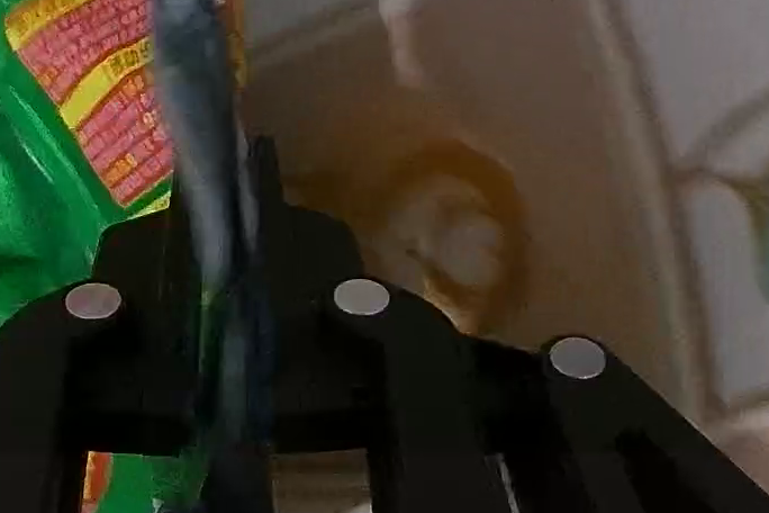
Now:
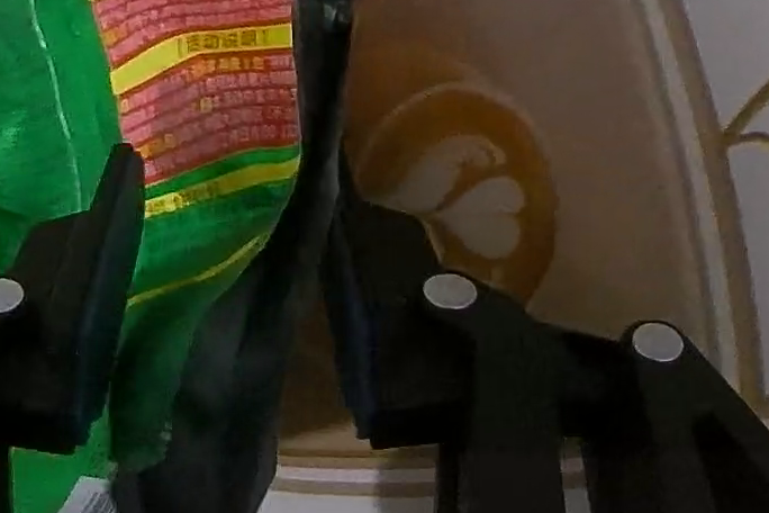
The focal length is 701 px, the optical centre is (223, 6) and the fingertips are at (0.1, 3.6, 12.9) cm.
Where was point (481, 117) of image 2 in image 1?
[461, 162]
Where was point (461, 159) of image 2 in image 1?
[442, 200]
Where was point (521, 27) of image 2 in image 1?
[494, 80]
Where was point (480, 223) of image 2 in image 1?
[462, 258]
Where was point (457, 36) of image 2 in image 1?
[434, 89]
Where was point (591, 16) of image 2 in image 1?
[560, 69]
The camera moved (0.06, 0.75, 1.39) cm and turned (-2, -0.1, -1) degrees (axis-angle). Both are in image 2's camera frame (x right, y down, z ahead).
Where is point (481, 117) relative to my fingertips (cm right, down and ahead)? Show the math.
Same point in image 1: (461, 162)
Lens distortion: too large to triangulate
Depth ≈ 12.1 cm
Right of the camera ≈ 4.7 cm
Down from the camera ≈ 2.0 cm
Offset = (right, down, depth) - fingertips = (4.7, 2.0, 12.1) - (0.1, 3.6, 12.9) = (4.6, -1.6, -0.8) cm
Would closing now pinch that exact spot? maybe
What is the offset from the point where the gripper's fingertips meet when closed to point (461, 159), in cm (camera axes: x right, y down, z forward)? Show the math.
Same point in image 1: (442, 200)
Lens distortion: significant, but it mostly cancels in the depth
Corrected for the turn = (442, 200) rotated by (2, 0.1, 1) degrees = (438, 178)
Parallax in x = 438 - 461 = -23 px
Pixels from centre = 438 - 223 = 215 px
Depth = (focal length × move right - pixels from centre × move ahead) / parallax = (701 × 0.06 - 215 × 1.39) / (-23) = (42.06 - 298.85) / (-23) = -256.79 / (-23) = 11.2 cm
Right of the camera ≈ 4.0 cm
Down from the camera ≈ 2.6 cm
Offset = (right, down, depth) - fingertips = (4.0, 2.6, 11.2) - (0.1, 3.6, 12.9) = (3.9, -1.0, -1.7) cm
Would closing now pinch that exact spot? maybe
